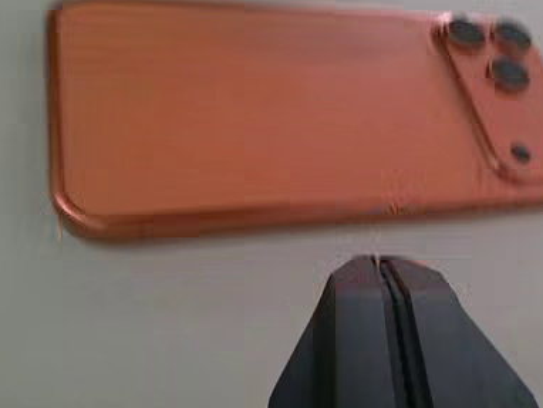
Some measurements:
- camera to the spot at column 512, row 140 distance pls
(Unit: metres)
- 0.186 m
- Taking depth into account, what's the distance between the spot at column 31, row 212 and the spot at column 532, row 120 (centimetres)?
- 16.3 cm
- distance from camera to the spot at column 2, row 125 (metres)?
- 0.160 m
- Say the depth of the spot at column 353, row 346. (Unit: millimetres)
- 67 mm
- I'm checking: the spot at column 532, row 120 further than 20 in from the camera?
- no
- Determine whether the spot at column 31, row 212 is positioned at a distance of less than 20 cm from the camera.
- yes
